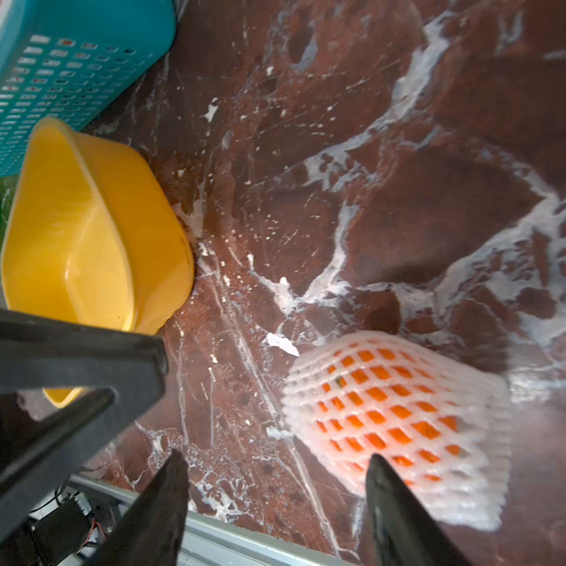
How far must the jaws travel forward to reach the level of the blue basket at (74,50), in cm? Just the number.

16

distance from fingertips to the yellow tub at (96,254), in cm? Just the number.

31

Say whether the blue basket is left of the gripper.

Yep.

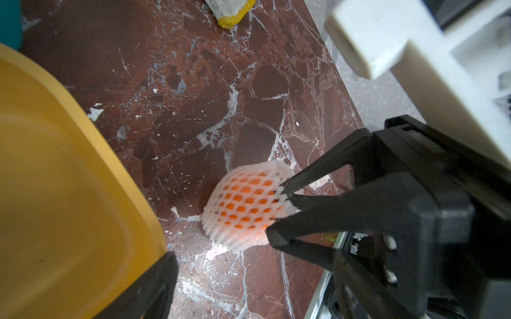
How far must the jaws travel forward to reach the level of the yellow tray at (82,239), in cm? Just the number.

3

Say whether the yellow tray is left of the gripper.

Yep.

